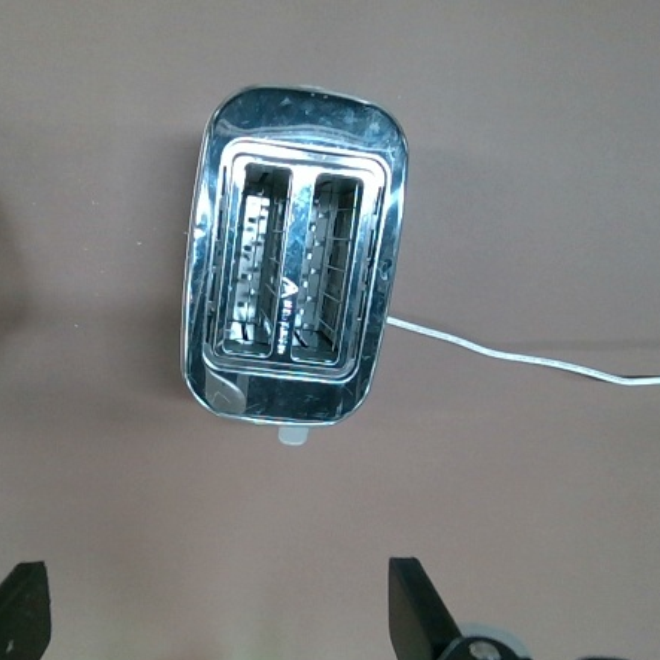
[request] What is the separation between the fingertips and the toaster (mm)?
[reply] Approximately 298 millimetres.
